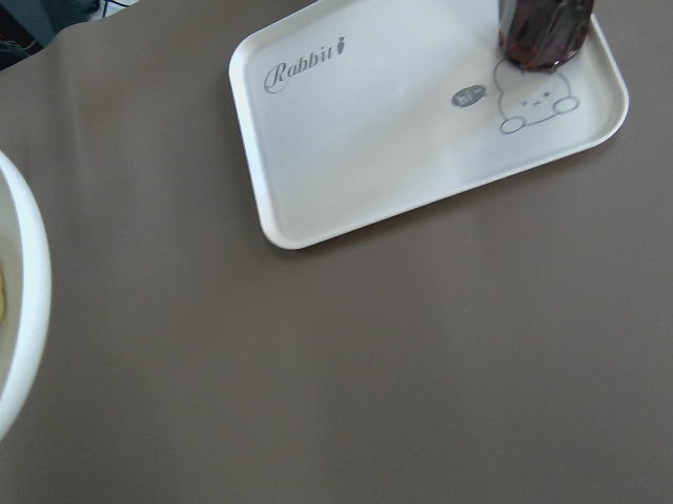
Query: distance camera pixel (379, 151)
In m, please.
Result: About 0.422 m
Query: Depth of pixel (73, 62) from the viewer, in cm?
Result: About 57.1 cm
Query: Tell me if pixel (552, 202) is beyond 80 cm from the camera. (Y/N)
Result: N
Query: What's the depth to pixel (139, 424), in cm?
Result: About 46.4 cm
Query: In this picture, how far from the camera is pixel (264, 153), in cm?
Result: About 46.0 cm
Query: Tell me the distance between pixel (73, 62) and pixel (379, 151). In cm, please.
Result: About 40.2 cm
